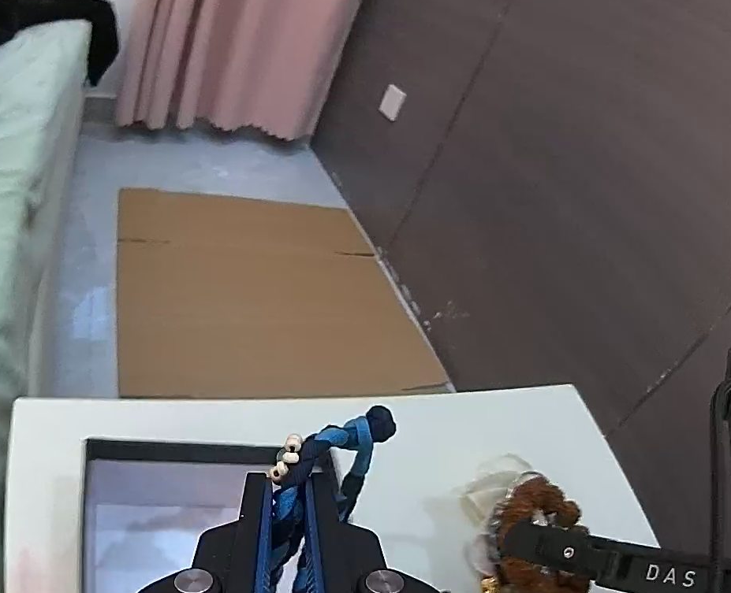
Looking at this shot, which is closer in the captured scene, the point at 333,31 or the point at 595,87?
the point at 595,87

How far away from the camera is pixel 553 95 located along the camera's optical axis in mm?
829

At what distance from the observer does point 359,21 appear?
56.68 inches

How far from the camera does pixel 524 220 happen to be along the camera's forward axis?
0.901 m

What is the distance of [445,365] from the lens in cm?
106.8

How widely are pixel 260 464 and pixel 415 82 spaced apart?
1212 mm

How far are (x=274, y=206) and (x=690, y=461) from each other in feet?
3.766

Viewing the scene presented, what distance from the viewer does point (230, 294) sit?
3.229 ft

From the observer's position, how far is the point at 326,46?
54.89 inches

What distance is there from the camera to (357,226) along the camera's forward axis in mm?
1400

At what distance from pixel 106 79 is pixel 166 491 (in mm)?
1449

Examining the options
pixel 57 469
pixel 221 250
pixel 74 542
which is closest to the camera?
pixel 74 542

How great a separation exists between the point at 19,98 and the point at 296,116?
113.3cm

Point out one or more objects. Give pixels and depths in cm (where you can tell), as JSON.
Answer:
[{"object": "blue braided bracelet", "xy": [344, 445]}, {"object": "open black box", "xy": [155, 516], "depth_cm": 18.8}, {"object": "dark wall panel", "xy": [597, 130], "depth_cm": 75.2}]

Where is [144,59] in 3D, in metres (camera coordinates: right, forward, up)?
(-0.600, 1.188, 0.716)

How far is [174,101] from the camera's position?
4.451 ft

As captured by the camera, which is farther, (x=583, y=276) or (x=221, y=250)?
(x=221, y=250)

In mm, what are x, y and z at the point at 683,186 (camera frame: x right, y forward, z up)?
(490, 615, 182)
